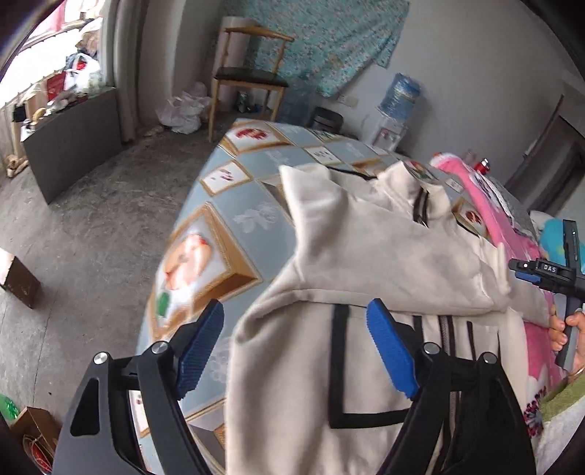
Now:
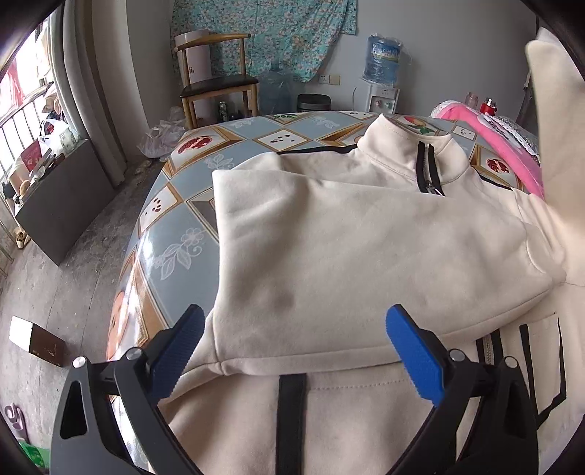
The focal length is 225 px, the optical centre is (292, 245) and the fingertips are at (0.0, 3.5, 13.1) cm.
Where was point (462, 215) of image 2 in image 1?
[438, 243]
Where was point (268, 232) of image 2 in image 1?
[327, 219]
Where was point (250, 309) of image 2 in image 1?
[319, 261]
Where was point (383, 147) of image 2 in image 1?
[396, 184]
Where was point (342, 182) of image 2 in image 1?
[367, 201]
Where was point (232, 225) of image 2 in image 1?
[304, 208]
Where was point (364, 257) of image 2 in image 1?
[378, 250]
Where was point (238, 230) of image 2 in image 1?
[309, 212]
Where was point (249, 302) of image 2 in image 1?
[318, 257]
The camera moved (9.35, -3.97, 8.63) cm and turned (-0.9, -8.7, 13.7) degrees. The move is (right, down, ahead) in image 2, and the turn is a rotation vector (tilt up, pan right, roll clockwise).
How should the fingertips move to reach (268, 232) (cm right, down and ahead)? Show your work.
Same point in image 1: (327, 219)
Lens distortion: small
Without the rotation = (327, 219) rotated by (0.9, 8.7, -13.7) degrees = (355, 202)
Parallax in x = 355 - 268 = 87 px
Pixels from centre = 355 - 292 = 63 px
Depth = (focal length * move right - pixels from centre * move ahead) / parallax = (225 * 9.35 - 63 * 8.63) / 87 = (2103.75 - 543.69) / 87 = 1560.06 / 87 = 17.9 cm
Right of the camera = (x - centre x) * depth / focal length = (268 - 292) * 17.9 / 225 = -1.9 cm
Down from the camera = (y - centre y) * depth / focal length = (232 - 245) * 17.9 / 225 = -1.0 cm
From the fingertips = (right, down, depth) - fingertips = (-1.9, -1.0, 17.9) - (0.0, 3.5, 13.1) = (-1.9, -4.5, 4.8) cm
Would closing now pinch that exact spot? no
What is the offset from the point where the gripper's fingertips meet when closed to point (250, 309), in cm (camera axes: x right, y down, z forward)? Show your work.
Same point in image 1: (319, 261)
Lens distortion: small
Without the rotation = (319, 261) rotated by (0.9, 8.7, -13.7) degrees = (357, 247)
Parallax in x = 357 - 250 = 107 px
Pixels from centre = 357 - 292 = 65 px
Depth = (focal length * move right - pixels from centre * move ahead) / parallax = (225 * 9.35 - 65 * 8.63) / 107 = (2103.75 - 560.95) / 107 = 1542.8 / 107 = 14.4 cm
Right of the camera ≈ -2.8 cm
Down from the camera ≈ 4.2 cm
From the fingertips = (right, down, depth) - fingertips = (-2.8, 4.2, 14.4) - (0.0, 3.5, 13.1) = (-2.8, 0.7, 1.3) cm
Would closing now pinch that exact spot? maybe
